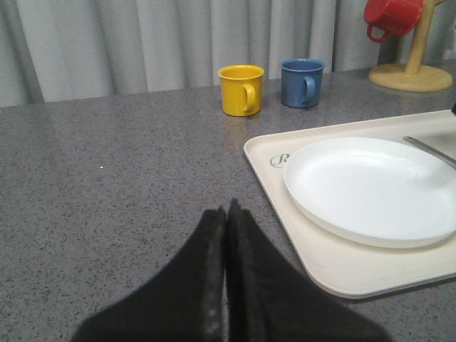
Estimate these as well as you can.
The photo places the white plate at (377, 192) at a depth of thirty-eight centimetres.
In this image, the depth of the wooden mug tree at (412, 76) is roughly seventy centimetres.
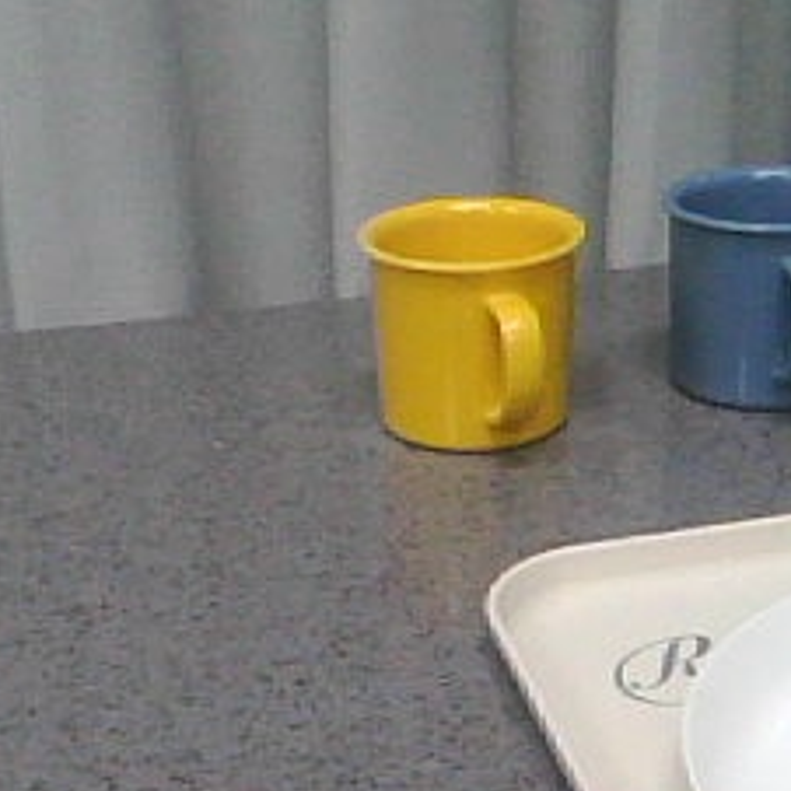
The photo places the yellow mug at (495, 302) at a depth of fifty-five centimetres.
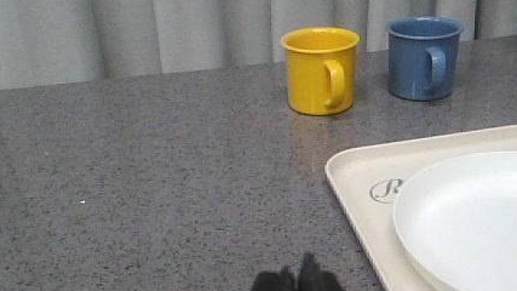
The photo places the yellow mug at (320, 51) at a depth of fifty-five centimetres.
